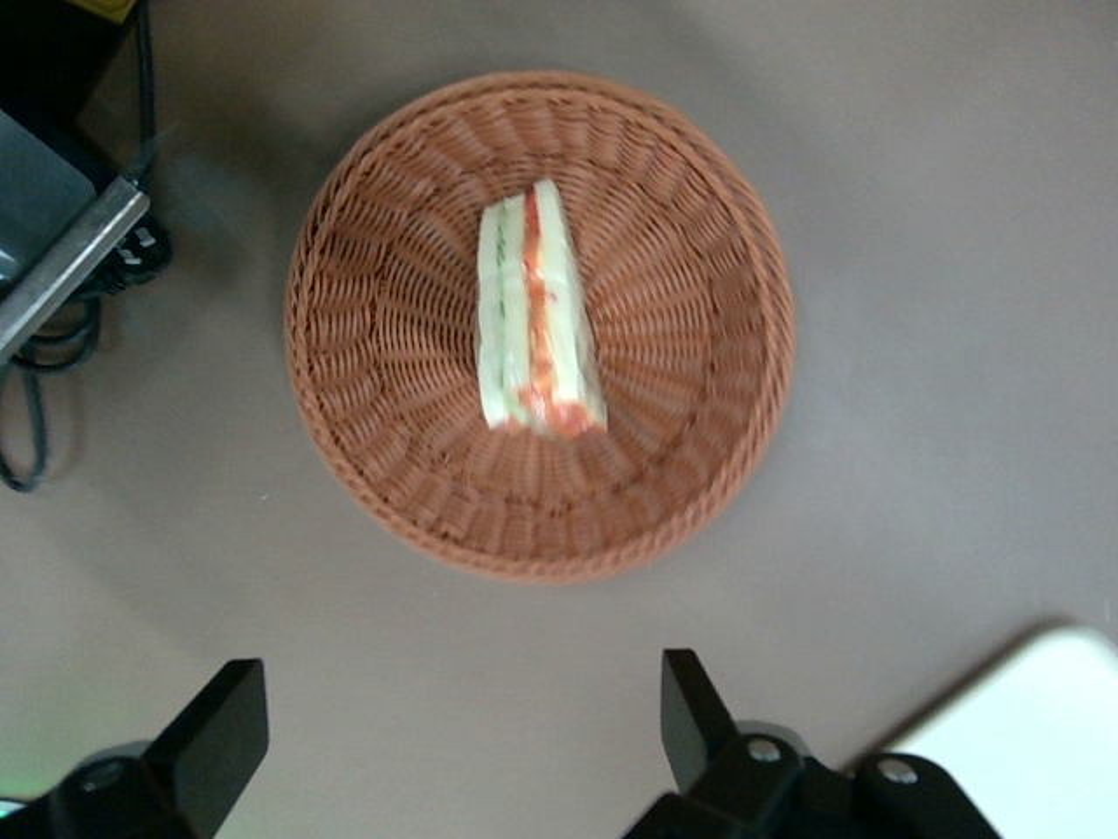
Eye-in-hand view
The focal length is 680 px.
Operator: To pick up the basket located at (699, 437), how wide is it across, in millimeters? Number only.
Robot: 293
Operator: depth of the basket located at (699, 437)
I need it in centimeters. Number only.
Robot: 42.7
